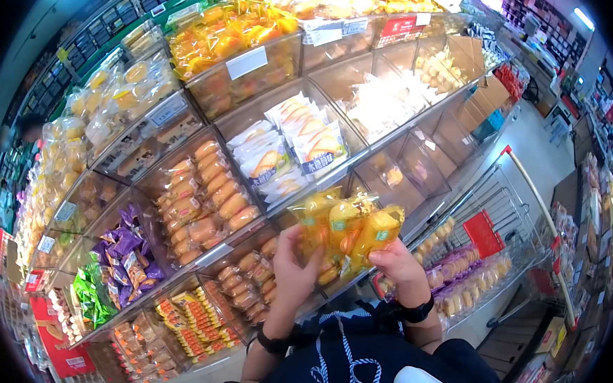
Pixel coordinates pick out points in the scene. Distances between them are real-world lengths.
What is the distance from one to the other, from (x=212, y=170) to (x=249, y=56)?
29.2cm

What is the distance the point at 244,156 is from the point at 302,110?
8.57 inches

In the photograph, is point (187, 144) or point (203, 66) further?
point (187, 144)

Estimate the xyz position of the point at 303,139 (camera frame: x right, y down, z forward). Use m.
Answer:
(-0.007, -0.131, 0.542)

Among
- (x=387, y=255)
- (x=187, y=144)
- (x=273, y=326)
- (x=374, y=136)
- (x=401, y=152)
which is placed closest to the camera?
(x=387, y=255)

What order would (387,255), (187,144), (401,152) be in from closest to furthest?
(387,255)
(187,144)
(401,152)

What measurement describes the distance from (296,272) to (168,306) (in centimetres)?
68.0

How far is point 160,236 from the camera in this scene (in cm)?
51.4

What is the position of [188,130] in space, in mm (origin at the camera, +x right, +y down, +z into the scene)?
(-312, -161, 501)

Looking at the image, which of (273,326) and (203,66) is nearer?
(273,326)

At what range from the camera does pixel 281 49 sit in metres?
0.45

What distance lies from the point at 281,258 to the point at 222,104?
1.430 feet

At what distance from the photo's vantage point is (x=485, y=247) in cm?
78.8

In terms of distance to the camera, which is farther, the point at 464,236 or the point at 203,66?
the point at 464,236

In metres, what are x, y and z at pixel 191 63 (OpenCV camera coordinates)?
(-0.239, -0.268, 0.348)

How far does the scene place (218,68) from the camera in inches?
15.22

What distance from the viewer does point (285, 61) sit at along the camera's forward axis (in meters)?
0.50

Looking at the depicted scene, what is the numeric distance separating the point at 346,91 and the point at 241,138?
0.45 meters

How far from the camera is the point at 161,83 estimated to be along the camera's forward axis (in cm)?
34.0

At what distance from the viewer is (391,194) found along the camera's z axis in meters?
0.91

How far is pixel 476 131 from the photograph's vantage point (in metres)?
0.95

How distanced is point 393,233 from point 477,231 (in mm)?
942

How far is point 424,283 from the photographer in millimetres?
278
